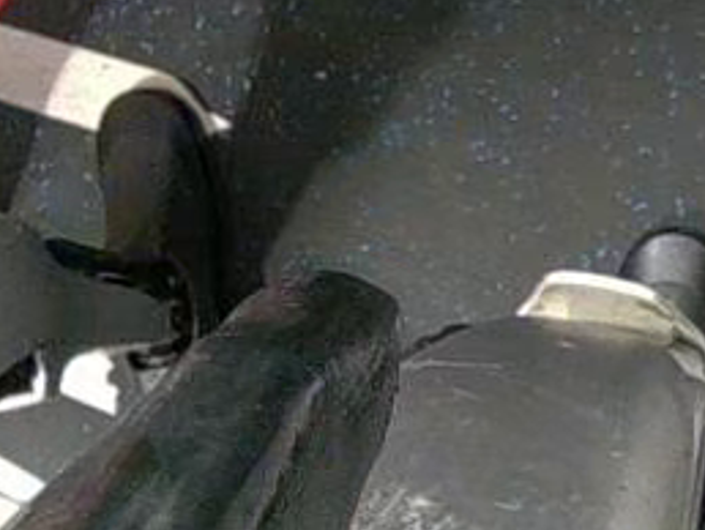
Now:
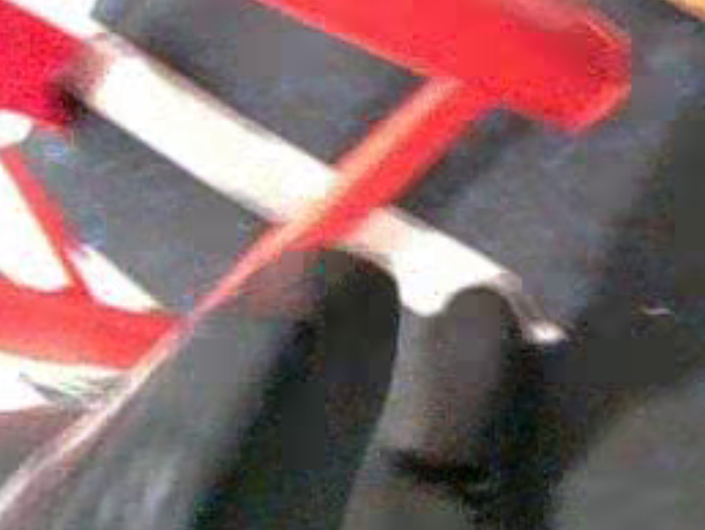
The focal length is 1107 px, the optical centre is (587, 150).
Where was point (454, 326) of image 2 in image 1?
[119, 132]
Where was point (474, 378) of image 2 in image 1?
[147, 177]
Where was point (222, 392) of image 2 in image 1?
on the gripper
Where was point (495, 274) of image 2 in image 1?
[154, 75]
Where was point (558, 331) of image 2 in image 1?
[231, 118]
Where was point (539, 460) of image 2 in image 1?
[236, 247]
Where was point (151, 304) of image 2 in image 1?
out of view
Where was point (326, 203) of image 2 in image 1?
out of view
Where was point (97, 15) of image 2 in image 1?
out of view
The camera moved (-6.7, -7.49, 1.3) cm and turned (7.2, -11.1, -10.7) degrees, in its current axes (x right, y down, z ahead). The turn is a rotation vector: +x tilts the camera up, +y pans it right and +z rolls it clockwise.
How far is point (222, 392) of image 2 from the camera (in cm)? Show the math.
Match in image 1: it moves with the camera, so can't triangulate
Depth: about 7.0 cm
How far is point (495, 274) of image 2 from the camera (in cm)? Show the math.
Match in image 1: (154, 75)
Lens distortion: small
Corrected for the turn = (154, 75) rotated by (-7.2, 11.1, 10.7) degrees = (394, 159)
Parallax in y = 159 - 274 = -115 px
Pixels from centre = 159 - 150 = 9 px
Depth = (focal length * move down - pixels from centre * move ahead) / parallax = (1107 * (-7.49) - 9 * 1.3) / (-115) = (-8291.43 - 11.7) / (-115) = -8303.13 / (-115) = 72.2 cm
